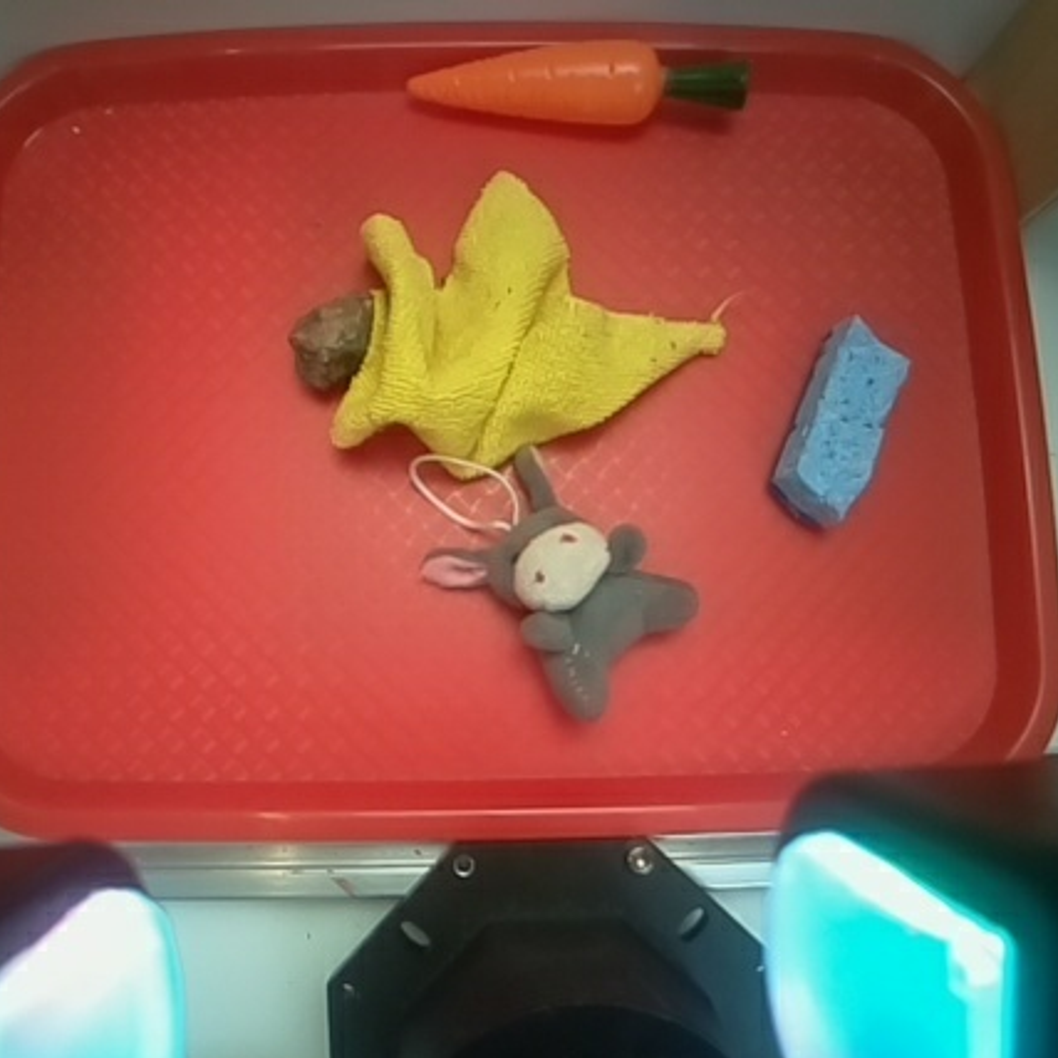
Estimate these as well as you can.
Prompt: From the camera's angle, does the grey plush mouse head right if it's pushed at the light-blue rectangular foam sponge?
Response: yes

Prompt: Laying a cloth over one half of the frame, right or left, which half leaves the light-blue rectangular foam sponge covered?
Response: right

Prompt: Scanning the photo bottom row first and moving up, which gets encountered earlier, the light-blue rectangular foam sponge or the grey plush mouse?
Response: the grey plush mouse

